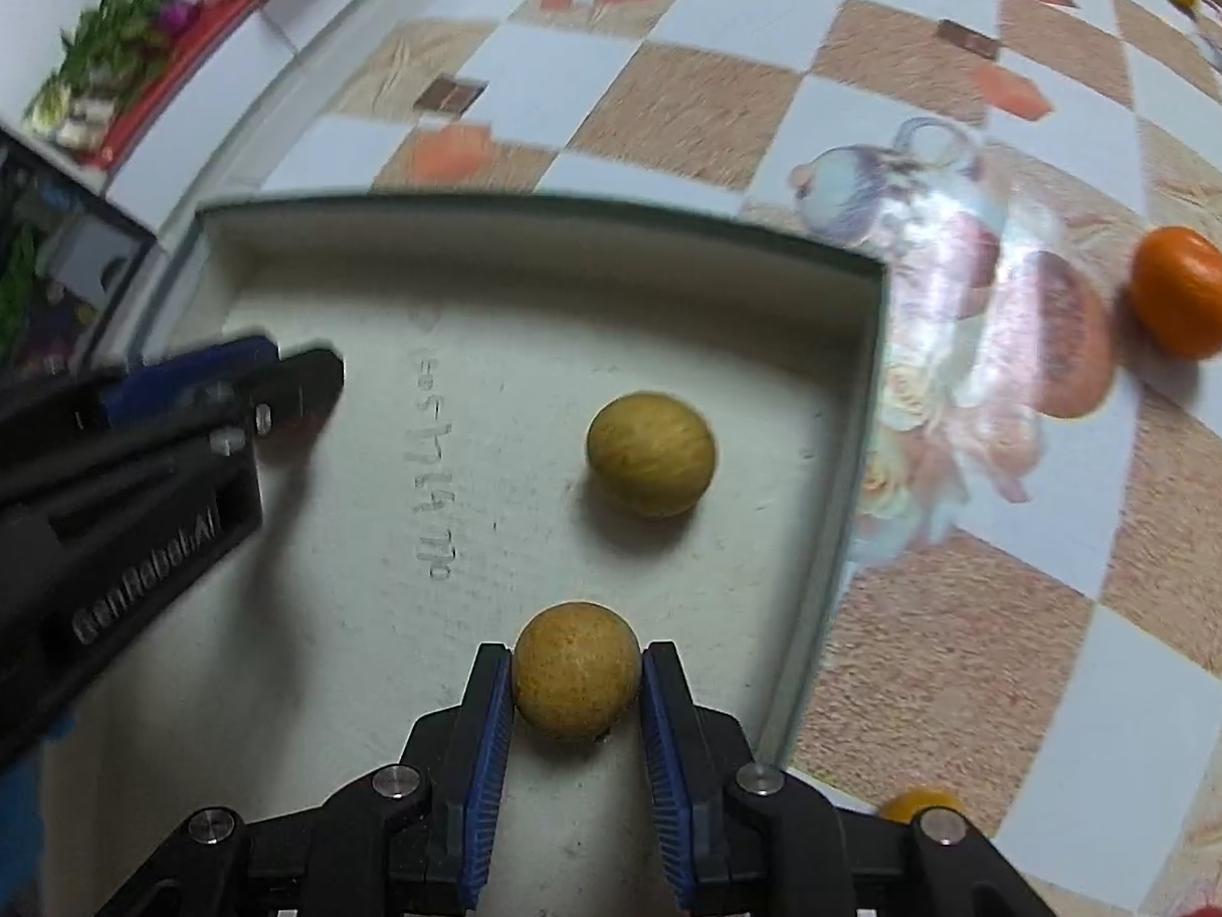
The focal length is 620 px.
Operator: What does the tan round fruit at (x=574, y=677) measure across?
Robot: 2.4 centimeters
